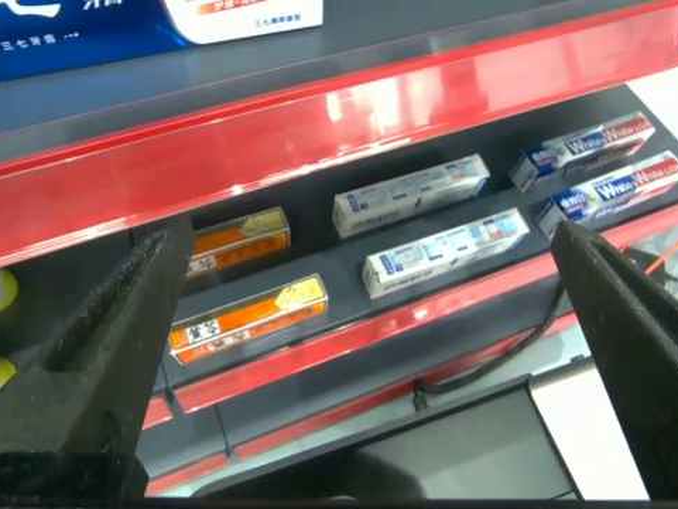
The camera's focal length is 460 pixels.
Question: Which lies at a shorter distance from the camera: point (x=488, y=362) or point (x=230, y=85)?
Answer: point (x=230, y=85)

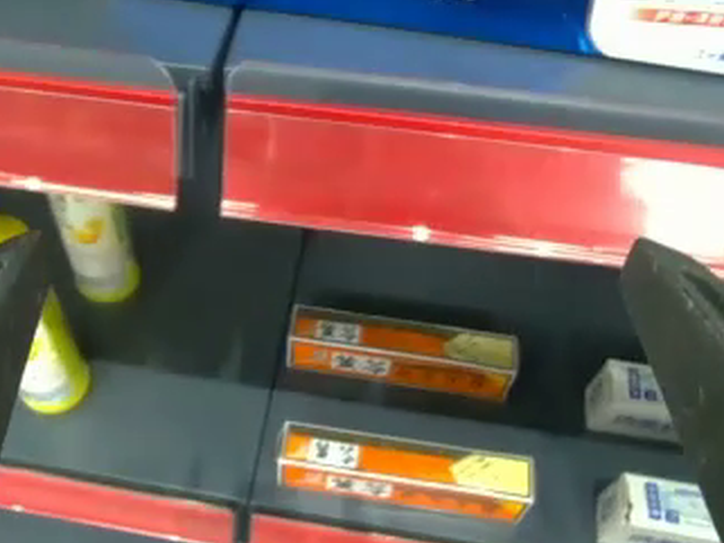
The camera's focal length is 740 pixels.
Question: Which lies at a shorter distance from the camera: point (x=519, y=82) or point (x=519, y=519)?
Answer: point (x=519, y=82)

